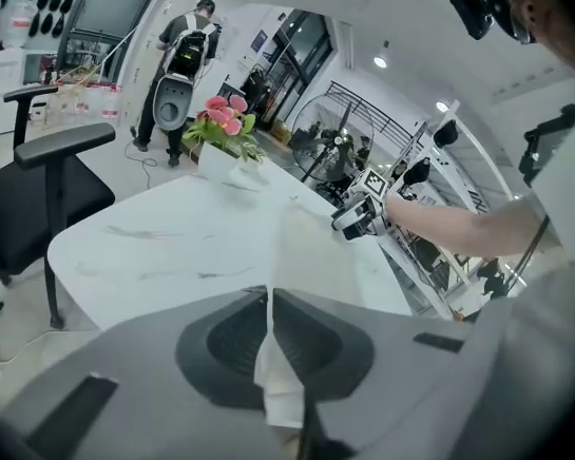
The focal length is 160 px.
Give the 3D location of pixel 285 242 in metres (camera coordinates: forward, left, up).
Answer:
(0.290, 0.004, -0.022)

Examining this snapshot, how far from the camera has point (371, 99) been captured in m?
4.892

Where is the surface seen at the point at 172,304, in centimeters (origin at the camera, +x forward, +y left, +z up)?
(11.3, 9.8, -6.8)

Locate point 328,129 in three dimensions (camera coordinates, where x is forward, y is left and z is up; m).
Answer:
(1.197, -0.371, 0.849)

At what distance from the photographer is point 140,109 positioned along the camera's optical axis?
1.203 m

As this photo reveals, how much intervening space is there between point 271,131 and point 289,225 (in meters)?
5.929

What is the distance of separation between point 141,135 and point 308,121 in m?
1.795

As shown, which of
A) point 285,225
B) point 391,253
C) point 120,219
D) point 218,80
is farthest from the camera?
point 218,80

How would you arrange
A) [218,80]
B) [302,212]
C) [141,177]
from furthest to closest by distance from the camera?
[218,80], [141,177], [302,212]

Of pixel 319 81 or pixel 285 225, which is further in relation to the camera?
pixel 319 81

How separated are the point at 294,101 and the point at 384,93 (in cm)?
368.6

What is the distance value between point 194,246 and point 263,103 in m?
4.821

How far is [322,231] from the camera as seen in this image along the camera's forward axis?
43.0 cm

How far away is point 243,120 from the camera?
211mm

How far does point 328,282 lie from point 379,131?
24.668 feet

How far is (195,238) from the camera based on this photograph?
17.4cm

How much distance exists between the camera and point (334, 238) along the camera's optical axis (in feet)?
1.472

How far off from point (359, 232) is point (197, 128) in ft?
1.389

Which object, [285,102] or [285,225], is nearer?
[285,225]

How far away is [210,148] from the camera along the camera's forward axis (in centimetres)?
22.8

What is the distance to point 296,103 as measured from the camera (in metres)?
5.231

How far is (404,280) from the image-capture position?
7.766 ft

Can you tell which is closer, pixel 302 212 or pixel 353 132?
pixel 302 212
